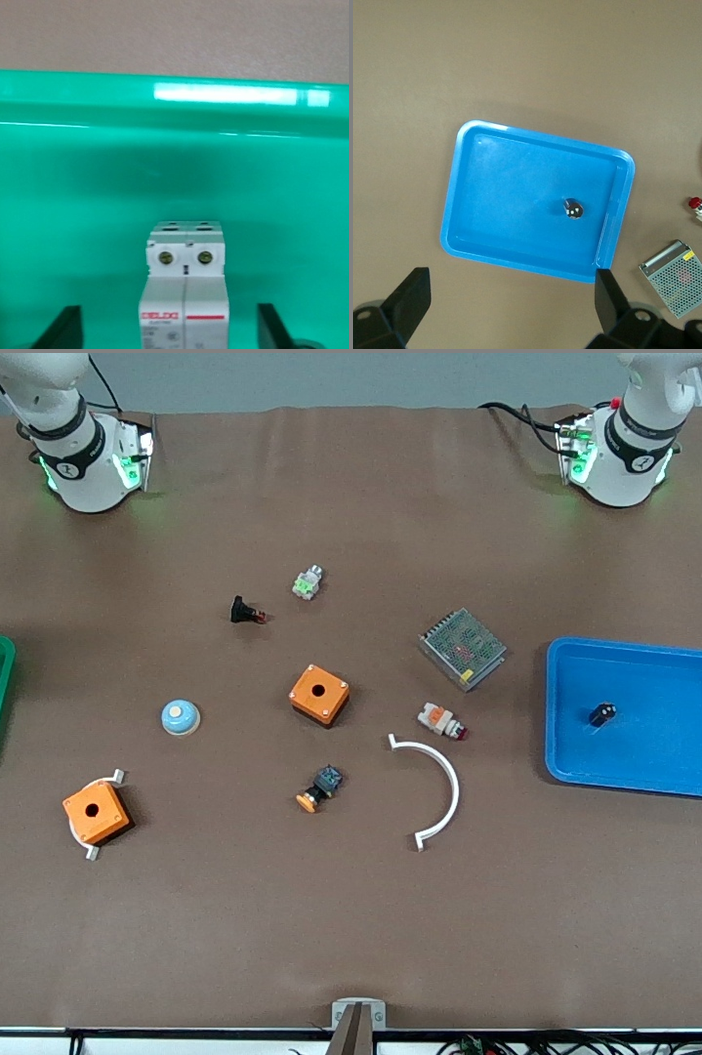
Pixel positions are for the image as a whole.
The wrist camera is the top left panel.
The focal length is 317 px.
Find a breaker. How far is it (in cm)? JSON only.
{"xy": [184, 318], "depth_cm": 12.5}
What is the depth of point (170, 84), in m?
0.140
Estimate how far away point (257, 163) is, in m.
0.176
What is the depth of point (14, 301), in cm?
20.0
